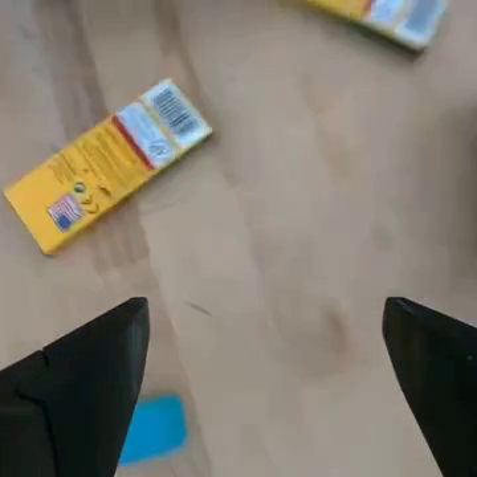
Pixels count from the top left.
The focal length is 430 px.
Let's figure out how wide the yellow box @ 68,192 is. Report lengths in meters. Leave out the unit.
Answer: 0.037
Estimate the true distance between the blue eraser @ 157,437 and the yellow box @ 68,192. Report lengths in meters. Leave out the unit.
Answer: 0.120
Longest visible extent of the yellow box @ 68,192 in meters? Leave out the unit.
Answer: 0.097
